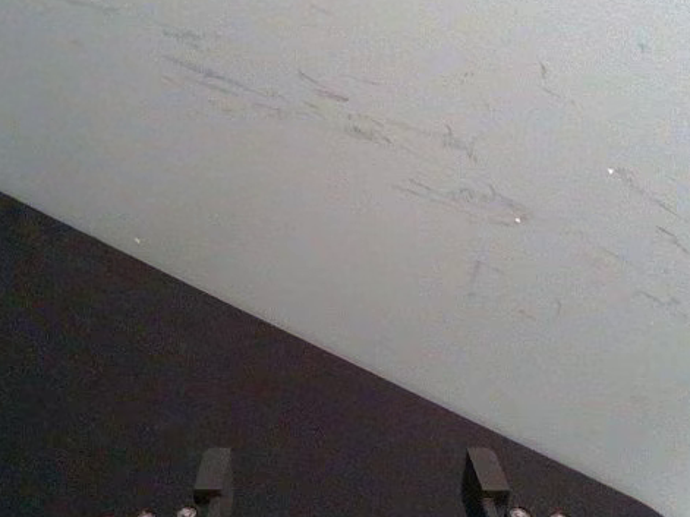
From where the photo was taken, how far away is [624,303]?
389 mm

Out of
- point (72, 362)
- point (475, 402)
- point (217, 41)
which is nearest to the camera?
point (72, 362)

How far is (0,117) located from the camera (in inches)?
18.21

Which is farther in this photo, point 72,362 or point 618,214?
point 618,214

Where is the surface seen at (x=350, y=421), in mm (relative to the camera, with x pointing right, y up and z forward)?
(4, -108, 380)

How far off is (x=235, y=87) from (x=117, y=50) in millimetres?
95

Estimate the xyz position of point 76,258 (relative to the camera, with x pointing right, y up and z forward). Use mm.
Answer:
(-201, 0, 425)

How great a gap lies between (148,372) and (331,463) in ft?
0.412

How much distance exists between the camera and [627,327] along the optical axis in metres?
0.394

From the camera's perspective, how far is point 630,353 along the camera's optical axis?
1.311ft

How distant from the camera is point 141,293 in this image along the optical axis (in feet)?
1.364

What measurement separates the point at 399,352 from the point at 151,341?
0.183 metres

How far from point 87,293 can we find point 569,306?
33.3cm

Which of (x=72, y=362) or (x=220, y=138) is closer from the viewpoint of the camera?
(x=72, y=362)

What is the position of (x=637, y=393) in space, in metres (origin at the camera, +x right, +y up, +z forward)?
(0.205, -0.095, 0.407)

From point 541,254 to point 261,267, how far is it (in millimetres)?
204

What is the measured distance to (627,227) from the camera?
374 mm

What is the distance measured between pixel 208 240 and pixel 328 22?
0.184 metres

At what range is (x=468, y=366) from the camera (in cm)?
43.2

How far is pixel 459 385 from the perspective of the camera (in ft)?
1.438

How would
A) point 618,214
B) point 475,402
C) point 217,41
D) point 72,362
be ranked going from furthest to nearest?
point 475,402, point 217,41, point 618,214, point 72,362

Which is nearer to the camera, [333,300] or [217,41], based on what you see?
[217,41]

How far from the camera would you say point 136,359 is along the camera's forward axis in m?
0.356
